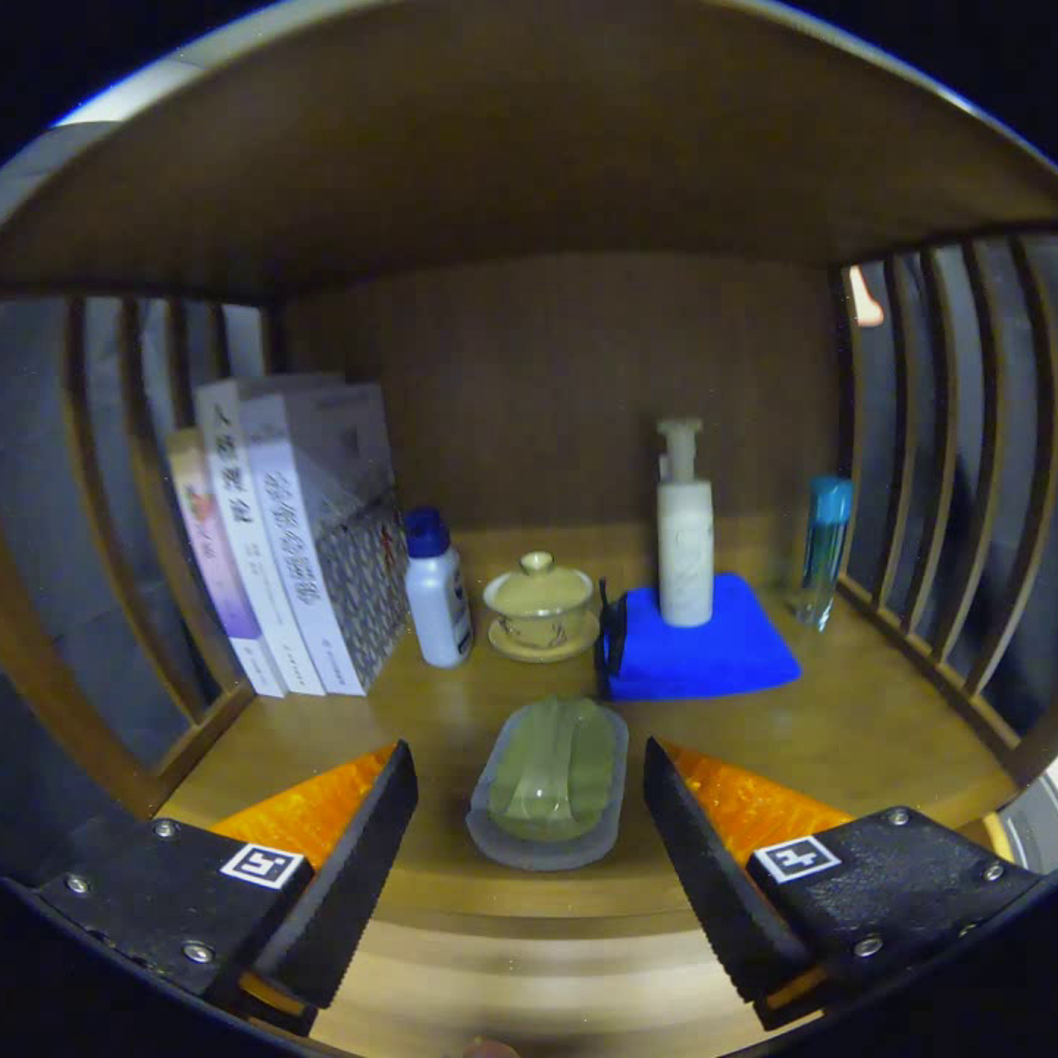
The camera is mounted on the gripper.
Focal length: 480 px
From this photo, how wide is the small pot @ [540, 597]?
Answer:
Roughly 7.2 cm.
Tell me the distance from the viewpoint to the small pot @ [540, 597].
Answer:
Roughly 33.8 cm.
